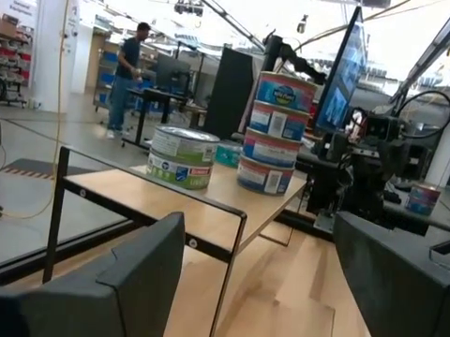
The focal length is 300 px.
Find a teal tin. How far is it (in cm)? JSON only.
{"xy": [229, 149], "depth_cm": 56.4}
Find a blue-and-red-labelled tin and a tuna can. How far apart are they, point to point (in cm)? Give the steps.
Blue-and-red-labelled tin: at (277, 121), depth ≈ 40.9 cm
Tuna can: at (285, 92), depth ≈ 40.3 cm
Offset in the image plane ≈ 3.9 cm
Depth offset = 40.9 - 40.3 = 0.6 cm
Straight-line distance = √(offset in the image plane² + depth offset²) = √(3.9² + 0.6²) = 3.9 cm
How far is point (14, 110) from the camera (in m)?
4.763
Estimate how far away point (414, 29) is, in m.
3.810
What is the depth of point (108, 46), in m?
5.152
